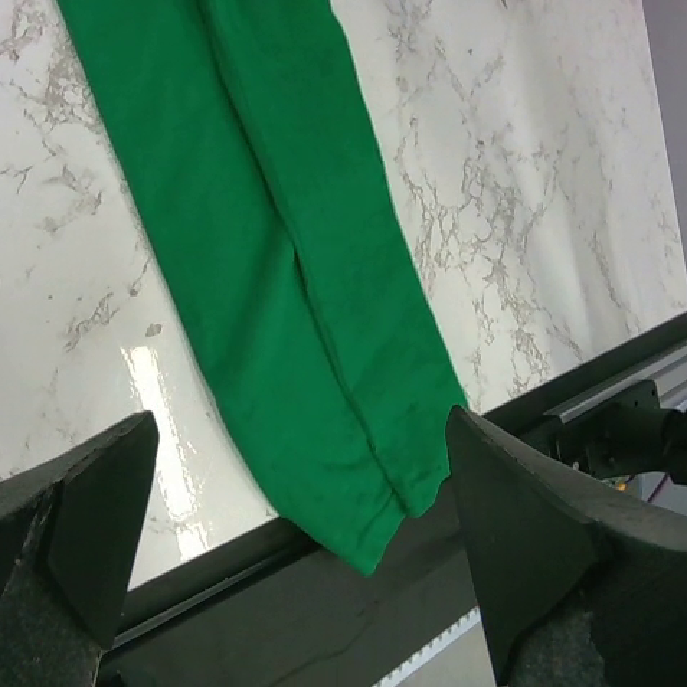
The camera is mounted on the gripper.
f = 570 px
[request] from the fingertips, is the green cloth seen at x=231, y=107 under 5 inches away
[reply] No
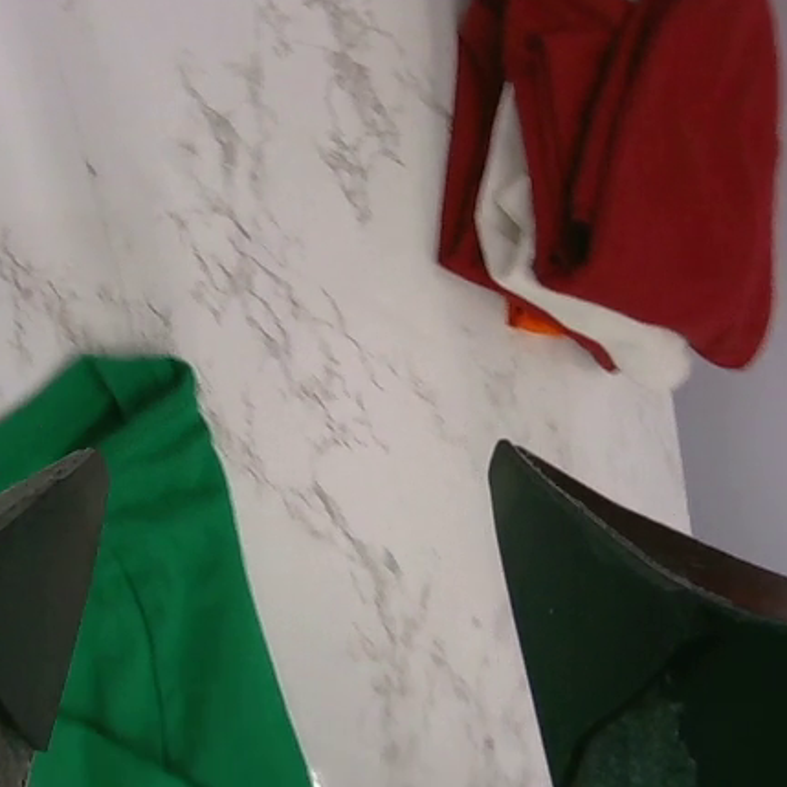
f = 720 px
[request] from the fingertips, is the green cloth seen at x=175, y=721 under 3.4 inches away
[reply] No
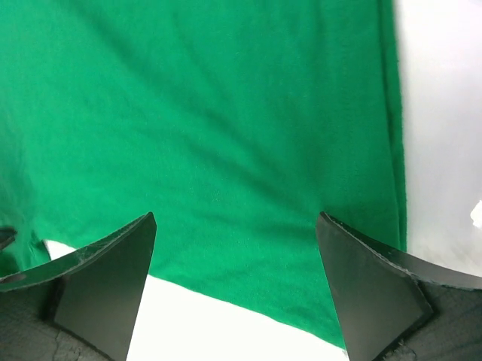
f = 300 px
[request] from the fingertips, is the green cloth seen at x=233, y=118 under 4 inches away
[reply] Yes
